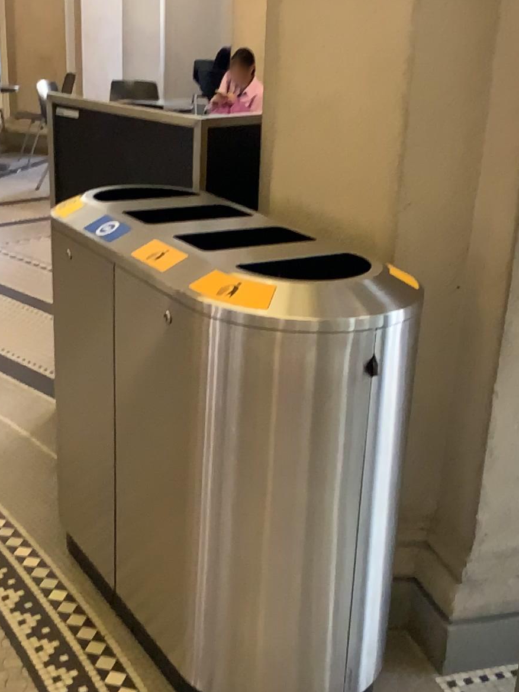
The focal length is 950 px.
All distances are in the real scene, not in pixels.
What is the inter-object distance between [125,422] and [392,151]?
2.85ft

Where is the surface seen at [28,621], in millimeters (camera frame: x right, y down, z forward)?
(-589, 702, 2413)

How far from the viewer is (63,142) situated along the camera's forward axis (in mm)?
3265

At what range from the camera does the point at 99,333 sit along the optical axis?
2.21 meters

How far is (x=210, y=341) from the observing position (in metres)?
1.78

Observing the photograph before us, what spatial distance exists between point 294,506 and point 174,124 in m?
1.49

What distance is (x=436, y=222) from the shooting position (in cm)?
220

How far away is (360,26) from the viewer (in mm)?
2201

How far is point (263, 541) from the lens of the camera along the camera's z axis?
73.9 inches

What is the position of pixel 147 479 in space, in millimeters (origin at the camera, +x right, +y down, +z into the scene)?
(-250, 299, 2118)

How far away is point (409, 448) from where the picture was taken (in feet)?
8.00

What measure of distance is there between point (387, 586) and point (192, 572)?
2.13 feet

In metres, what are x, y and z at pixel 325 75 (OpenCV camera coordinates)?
(0.16, -0.67, 2.34)

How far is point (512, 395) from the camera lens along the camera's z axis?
7.20 ft

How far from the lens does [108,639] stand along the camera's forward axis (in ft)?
7.73

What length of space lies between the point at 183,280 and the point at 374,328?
0.39 meters
